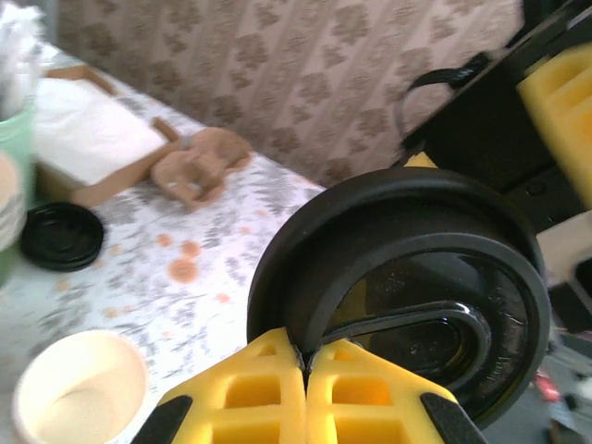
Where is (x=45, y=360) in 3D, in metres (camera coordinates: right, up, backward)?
(-0.193, -0.105, -0.272)

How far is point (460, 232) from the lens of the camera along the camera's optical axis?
8.1 cm

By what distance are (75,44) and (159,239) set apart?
52.4 centimetres

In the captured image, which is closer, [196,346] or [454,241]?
[454,241]

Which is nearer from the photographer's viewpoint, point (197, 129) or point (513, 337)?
point (513, 337)

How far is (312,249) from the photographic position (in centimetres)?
9.0

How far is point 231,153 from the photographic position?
676mm

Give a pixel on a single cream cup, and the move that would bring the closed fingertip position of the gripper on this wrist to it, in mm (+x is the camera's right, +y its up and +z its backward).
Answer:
[79,388], offset (-219, -130, -258)

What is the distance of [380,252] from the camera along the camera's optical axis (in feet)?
0.259

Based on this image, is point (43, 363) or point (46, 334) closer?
point (43, 363)

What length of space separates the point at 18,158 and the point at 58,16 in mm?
515

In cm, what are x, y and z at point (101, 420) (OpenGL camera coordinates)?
(-19.3, -19.3, -34.8)

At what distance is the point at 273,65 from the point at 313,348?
71.2 centimetres

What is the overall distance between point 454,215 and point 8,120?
40.5cm

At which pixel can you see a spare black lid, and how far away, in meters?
[60,236], 0.427 meters

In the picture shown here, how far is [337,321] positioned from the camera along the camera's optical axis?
8.8 centimetres

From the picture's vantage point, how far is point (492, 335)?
0.100 metres

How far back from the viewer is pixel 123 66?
2.468 ft

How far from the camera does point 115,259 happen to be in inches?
18.17
